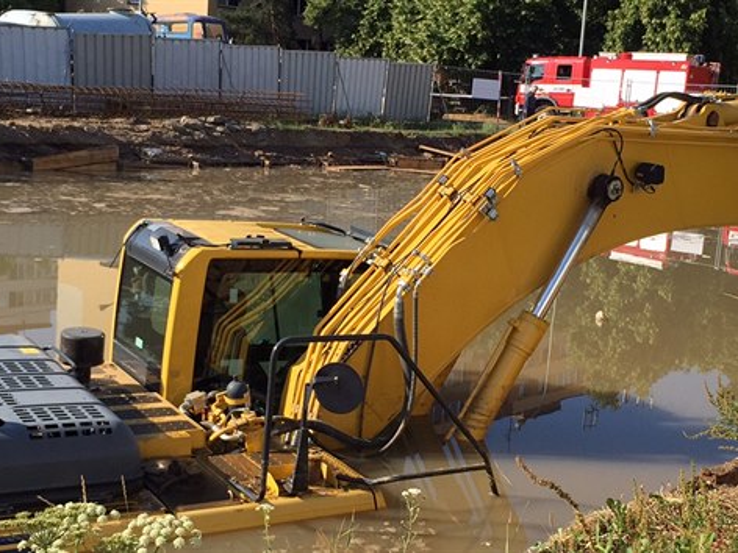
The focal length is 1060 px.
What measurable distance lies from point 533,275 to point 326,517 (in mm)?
2203

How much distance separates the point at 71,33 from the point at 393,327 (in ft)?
80.8

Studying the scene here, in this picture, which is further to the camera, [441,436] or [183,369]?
[441,436]

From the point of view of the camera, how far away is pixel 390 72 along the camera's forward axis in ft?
115

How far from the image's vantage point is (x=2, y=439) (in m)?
4.70

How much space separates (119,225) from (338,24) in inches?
1312

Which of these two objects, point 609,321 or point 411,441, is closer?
point 411,441

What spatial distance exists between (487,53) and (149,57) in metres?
17.0

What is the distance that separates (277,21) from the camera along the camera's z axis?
157 feet

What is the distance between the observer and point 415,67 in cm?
3569

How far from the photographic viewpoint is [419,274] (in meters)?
6.41

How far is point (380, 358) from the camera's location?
6.55 metres

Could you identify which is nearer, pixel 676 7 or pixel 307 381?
pixel 307 381

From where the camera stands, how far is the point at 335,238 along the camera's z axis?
23.6 ft

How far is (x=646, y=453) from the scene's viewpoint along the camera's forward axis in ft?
26.5

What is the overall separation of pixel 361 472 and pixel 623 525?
8.77 feet

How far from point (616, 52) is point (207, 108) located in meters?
18.7

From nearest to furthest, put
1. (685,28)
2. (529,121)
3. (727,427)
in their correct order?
(727,427) → (529,121) → (685,28)

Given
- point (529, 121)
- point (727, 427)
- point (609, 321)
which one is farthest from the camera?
point (609, 321)

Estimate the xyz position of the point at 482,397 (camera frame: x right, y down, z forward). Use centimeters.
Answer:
(74, 80, 698)

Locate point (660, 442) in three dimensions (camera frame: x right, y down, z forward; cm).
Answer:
(229, 131, 835)

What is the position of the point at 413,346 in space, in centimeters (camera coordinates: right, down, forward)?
(27, 42, 642)

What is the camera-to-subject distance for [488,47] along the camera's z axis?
42.8m
